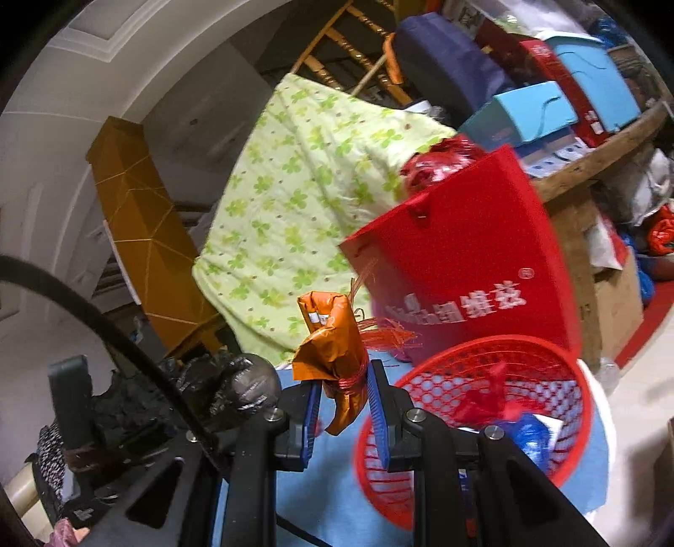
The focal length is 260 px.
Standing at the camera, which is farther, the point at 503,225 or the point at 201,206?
the point at 201,206

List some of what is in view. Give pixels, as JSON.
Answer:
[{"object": "red mesh basket", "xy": [527, 362]}]

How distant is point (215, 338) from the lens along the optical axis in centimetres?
128.6

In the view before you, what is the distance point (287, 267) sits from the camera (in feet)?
4.188

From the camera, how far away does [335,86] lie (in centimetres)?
111.6

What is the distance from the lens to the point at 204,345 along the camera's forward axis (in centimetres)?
125.5

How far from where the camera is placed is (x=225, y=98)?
6.837 feet

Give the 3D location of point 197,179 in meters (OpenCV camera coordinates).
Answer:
(-2.041, -1.662, 3.002)

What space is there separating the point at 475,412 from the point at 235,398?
0.839 ft

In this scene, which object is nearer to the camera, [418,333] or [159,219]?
[418,333]

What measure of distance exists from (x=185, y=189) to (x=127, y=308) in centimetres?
259.2

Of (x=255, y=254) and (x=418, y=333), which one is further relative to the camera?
(x=255, y=254)

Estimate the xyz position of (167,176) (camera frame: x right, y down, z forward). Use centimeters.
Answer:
(-219.4, -150.9, 247.4)

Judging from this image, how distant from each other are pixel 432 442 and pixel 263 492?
0.161 ft

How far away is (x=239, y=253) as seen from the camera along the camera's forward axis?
4.355ft

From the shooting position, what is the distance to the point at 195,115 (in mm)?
1992

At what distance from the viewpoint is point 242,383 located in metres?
0.207
